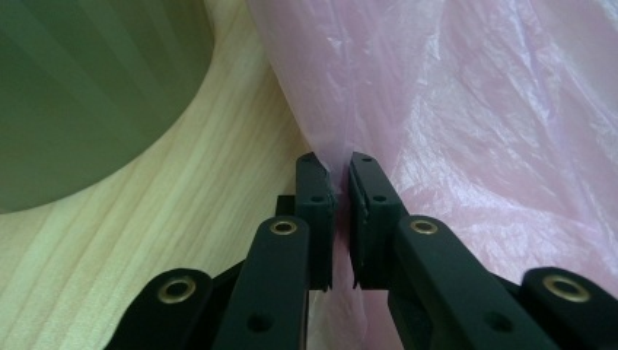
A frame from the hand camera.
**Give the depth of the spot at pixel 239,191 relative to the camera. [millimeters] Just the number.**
123

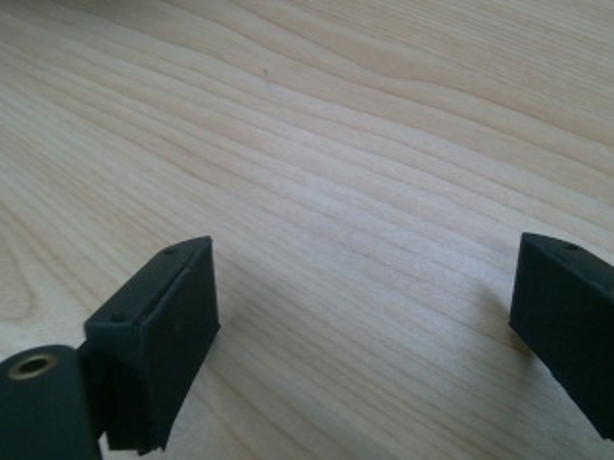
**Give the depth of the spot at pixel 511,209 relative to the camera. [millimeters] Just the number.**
117

